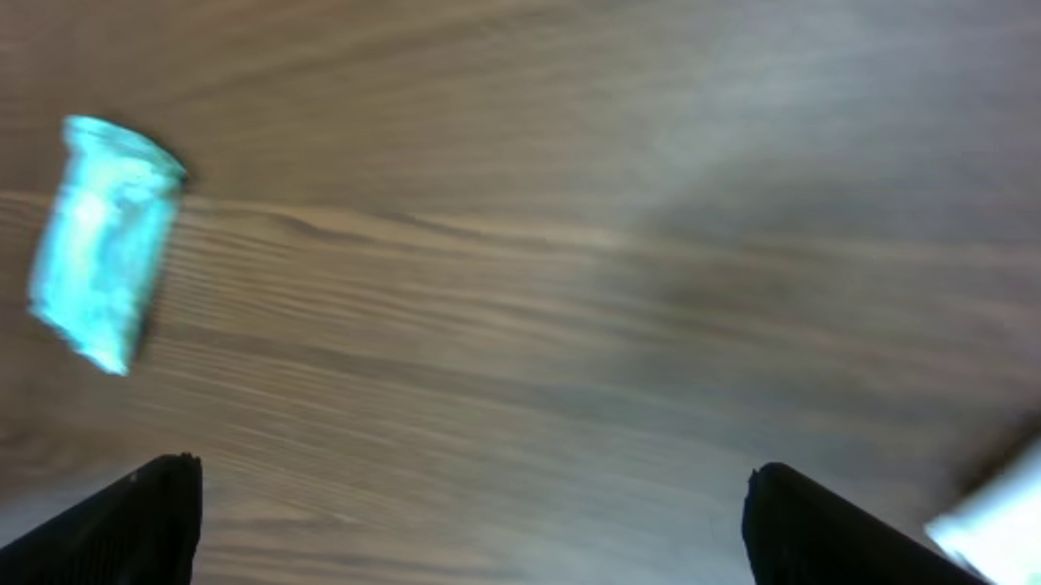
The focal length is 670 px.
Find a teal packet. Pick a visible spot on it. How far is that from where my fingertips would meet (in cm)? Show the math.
Where the fingertips would meet: at (473, 494), depth ≈ 9.5 cm
Teal packet: at (119, 193), depth ≈ 34.9 cm
Forward = object depth - fingertip depth = 34.9 - 9.5 = 25.4 cm
Right of the fingertips ≈ -18.7 cm
Down from the fingertips ≈ -6.5 cm
Distance = √(forward² + right² + down²) = √(25.4² + (-18.7)² + (-6.5)²) = 32.2 cm
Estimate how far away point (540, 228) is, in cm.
28.9
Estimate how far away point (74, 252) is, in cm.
36.4
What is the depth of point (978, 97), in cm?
22.3
